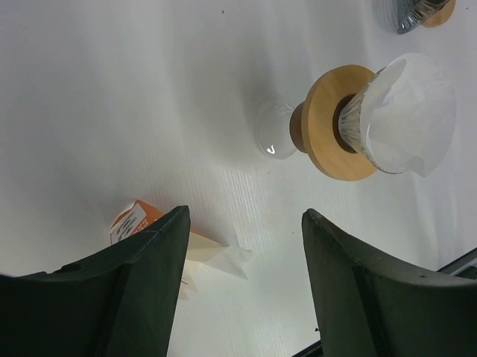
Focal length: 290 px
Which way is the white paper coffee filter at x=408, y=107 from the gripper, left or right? right
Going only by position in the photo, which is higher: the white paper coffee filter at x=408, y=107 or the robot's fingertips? the white paper coffee filter at x=408, y=107
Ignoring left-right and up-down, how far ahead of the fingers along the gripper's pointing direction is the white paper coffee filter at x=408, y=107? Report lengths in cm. 14.9cm
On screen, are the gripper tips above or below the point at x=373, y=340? above
